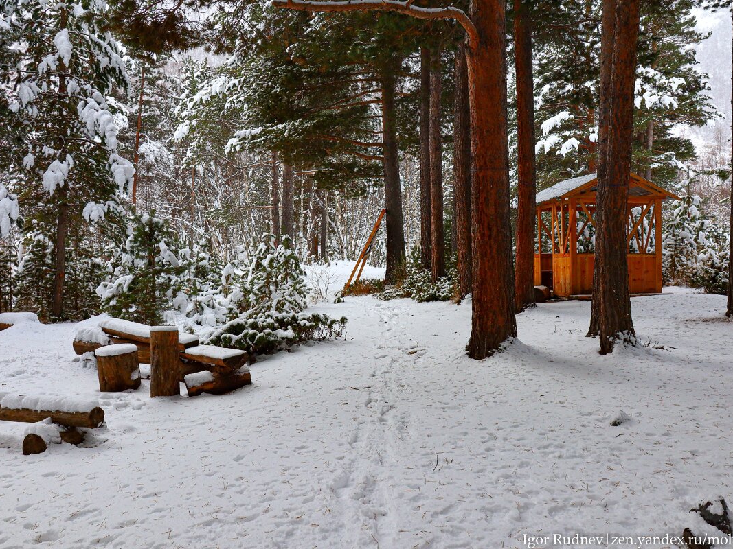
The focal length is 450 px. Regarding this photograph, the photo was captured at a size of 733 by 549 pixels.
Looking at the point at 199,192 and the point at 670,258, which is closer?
the point at 670,258

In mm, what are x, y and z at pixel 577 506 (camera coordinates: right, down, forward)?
(1117, 1231, 2357)

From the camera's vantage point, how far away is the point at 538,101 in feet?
53.0

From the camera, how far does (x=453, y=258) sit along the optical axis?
13.9 metres

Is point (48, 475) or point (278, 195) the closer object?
point (48, 475)

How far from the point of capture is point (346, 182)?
1505cm

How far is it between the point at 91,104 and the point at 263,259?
5.29 m

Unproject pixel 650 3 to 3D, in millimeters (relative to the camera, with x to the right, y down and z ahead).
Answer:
(4639, -4420, 7244)

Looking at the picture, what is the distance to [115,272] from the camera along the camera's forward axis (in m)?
8.67

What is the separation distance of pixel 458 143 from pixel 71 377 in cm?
880

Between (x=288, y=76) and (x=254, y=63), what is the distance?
1.54m

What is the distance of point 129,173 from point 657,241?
12829 millimetres

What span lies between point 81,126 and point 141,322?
5.35 m

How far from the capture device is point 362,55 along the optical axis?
30.5 ft

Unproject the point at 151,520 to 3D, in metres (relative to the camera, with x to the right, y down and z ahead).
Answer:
(-1.11, 1.28, 2.34)

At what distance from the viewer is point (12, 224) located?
9308mm

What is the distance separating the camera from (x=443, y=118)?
49.5 feet

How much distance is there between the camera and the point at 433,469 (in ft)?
9.29

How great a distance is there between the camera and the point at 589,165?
1777cm

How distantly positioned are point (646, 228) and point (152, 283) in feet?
48.0

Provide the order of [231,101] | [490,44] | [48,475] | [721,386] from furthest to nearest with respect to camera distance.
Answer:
[231,101]
[490,44]
[721,386]
[48,475]

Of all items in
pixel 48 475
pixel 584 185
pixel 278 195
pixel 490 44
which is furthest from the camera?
pixel 278 195

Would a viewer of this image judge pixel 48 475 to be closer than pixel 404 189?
Yes
